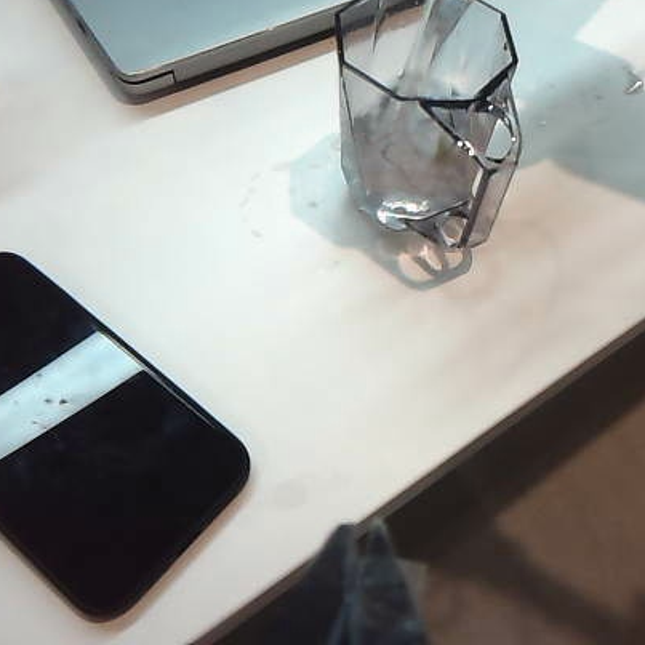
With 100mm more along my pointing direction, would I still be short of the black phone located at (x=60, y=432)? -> yes
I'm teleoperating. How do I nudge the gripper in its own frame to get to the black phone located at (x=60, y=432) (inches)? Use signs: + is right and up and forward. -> [-5.6, -4.9, 6.3]
